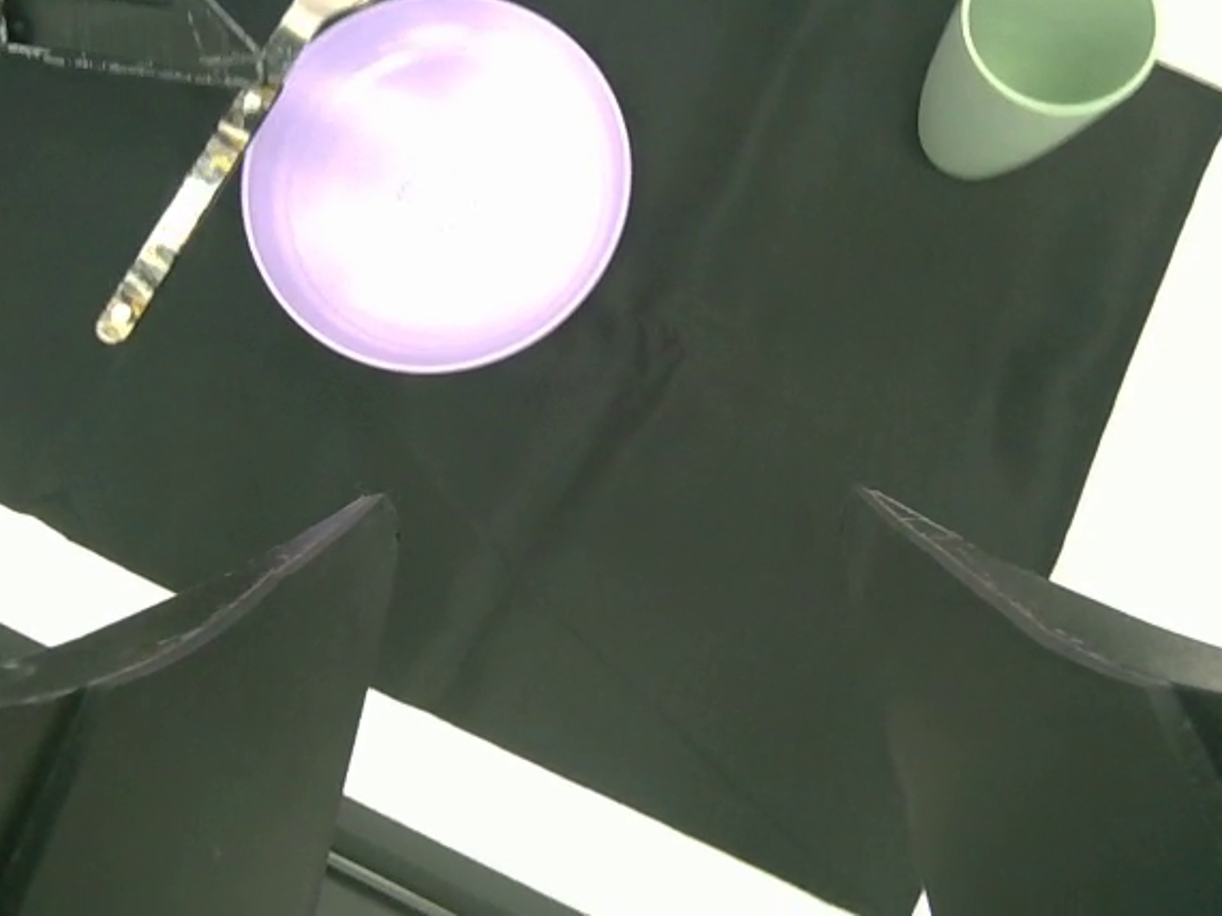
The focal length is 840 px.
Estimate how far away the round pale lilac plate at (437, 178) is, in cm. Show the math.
Physical size ≈ 19.9 cm
Opposite edges: (346, 354), (534, 13)
Apparent size = √((534 - 346)² + (354 - 13)²) = 389 px
Distance from the camera = focal length × physical size / apparent size = 840 × 19.9 / 389 = 43.0 cm
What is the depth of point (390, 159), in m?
0.44
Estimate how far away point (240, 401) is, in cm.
43.7
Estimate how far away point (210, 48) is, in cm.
29.6
